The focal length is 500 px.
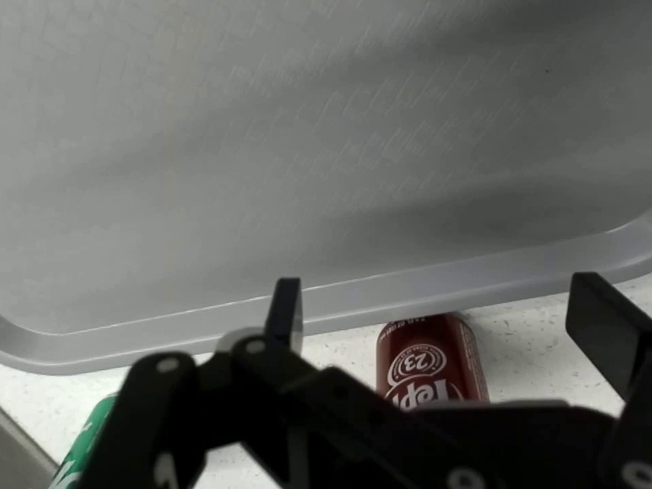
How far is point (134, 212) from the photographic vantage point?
0.253 m

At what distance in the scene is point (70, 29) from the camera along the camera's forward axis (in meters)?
0.205

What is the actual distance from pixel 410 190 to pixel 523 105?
61 millimetres

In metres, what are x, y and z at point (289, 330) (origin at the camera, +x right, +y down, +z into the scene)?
(-0.009, 0.022, 0.126)

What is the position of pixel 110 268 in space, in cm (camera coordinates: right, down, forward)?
(-11.8, 1.3, 27.5)

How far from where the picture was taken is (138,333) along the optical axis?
0.293 meters

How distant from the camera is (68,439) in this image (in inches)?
14.66

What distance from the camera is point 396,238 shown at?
9.75 inches

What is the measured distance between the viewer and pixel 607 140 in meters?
0.210

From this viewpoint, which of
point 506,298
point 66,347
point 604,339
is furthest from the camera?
point 66,347

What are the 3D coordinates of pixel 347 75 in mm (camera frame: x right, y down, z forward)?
(9, -70, 204)

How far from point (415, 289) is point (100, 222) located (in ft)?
0.543

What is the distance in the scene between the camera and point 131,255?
0.268 m

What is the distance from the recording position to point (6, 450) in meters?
0.389

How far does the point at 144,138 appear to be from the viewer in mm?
229

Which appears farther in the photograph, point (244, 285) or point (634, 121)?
point (244, 285)

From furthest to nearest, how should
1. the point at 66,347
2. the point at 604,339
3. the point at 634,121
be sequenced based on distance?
the point at 66,347 → the point at 634,121 → the point at 604,339

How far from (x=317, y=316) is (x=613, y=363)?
15.7 cm

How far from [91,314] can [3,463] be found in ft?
0.677

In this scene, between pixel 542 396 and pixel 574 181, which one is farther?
pixel 542 396

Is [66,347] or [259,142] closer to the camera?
[259,142]

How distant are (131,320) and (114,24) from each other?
0.544 feet
